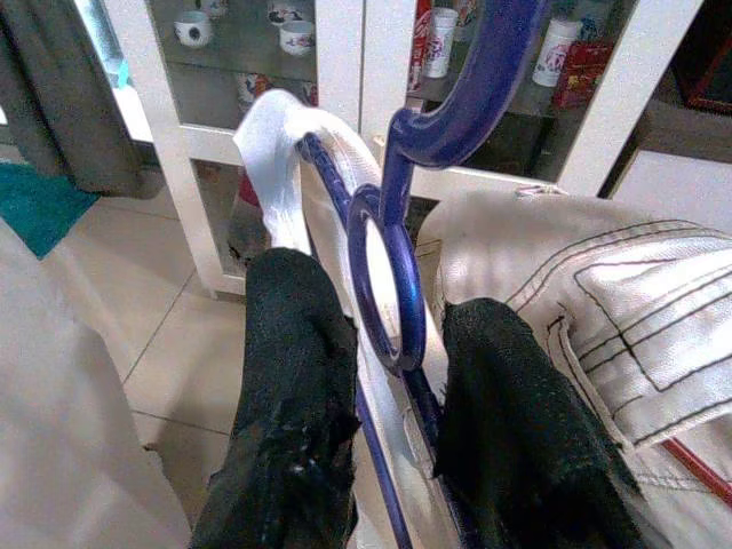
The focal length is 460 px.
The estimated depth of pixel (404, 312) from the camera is 9 centimetres.
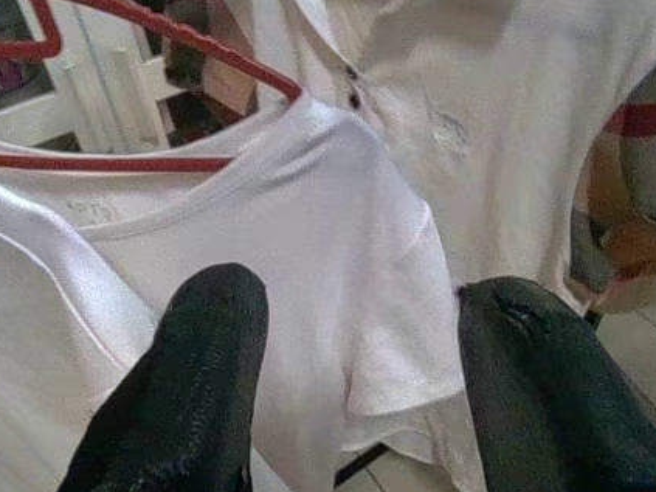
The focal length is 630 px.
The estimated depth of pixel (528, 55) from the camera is 36 centimetres.
